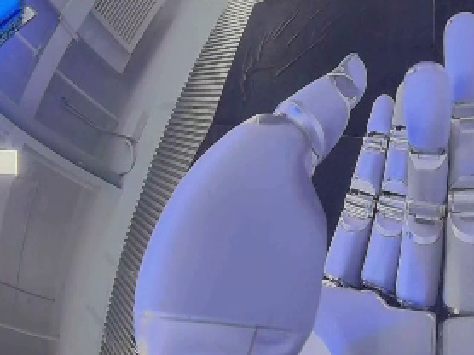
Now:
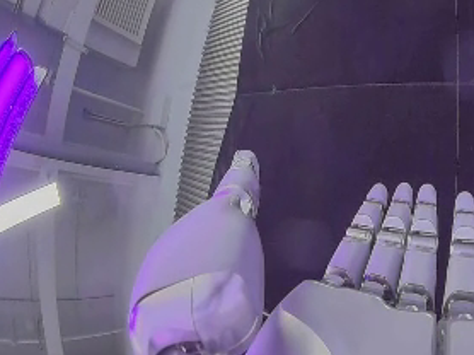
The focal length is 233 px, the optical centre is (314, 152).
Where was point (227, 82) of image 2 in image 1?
[205, 111]
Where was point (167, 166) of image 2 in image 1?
[131, 181]
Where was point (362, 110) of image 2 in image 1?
[332, 158]
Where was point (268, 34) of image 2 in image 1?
[252, 74]
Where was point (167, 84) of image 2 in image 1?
[148, 100]
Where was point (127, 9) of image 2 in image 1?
[125, 14]
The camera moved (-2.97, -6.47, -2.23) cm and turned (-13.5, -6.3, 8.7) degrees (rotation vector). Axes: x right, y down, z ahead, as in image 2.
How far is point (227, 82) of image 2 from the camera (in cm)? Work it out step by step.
In image 1: (205, 111)
Lens distortion: too large to triangulate
Depth by eye ≈ 114.4 cm
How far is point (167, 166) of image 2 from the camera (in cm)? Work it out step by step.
In image 1: (131, 181)
Lens distortion: too large to triangulate
Depth by eye ≈ 129.0 cm
